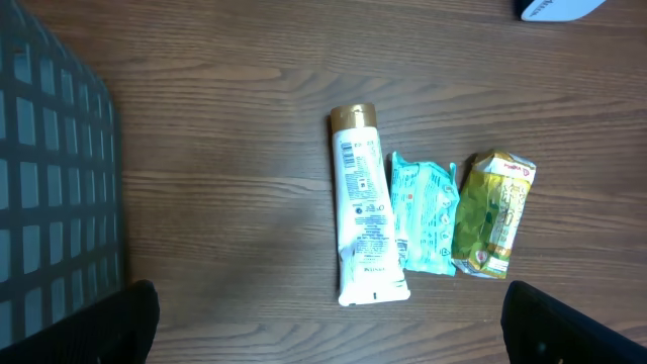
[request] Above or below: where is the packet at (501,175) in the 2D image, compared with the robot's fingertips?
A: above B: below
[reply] A
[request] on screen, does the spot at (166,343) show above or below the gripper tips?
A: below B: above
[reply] A
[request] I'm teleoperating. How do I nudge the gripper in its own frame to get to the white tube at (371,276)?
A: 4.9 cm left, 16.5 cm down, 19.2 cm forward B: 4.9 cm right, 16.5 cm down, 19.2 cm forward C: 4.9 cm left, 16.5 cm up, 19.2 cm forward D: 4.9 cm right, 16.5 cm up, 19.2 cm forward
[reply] B
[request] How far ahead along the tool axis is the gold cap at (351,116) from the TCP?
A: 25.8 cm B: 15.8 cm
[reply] A
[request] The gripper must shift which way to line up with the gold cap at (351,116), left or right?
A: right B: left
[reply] A
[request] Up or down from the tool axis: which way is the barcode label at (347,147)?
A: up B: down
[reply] B
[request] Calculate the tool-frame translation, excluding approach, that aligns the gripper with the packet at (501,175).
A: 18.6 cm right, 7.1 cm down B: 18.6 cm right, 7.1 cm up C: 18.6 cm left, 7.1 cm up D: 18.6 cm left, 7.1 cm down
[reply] A
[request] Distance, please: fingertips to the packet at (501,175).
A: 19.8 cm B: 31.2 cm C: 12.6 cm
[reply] B
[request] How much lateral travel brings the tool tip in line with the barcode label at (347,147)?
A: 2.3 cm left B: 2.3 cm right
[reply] B
